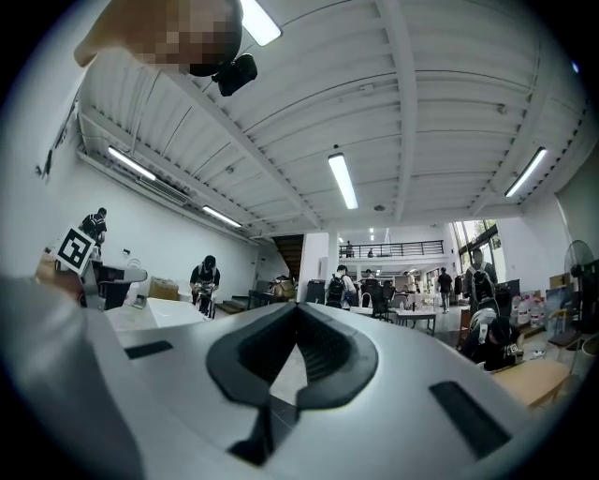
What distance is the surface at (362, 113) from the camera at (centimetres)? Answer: Approximately 114.2 centimetres.
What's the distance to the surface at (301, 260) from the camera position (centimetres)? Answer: It's 380.1 centimetres away.
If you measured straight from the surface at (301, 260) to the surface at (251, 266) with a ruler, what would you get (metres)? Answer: Just about 2.616 metres.
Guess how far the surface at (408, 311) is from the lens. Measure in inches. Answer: Depth: 80.4 inches.
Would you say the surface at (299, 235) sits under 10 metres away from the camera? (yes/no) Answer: Yes
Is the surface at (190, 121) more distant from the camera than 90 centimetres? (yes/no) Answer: Yes
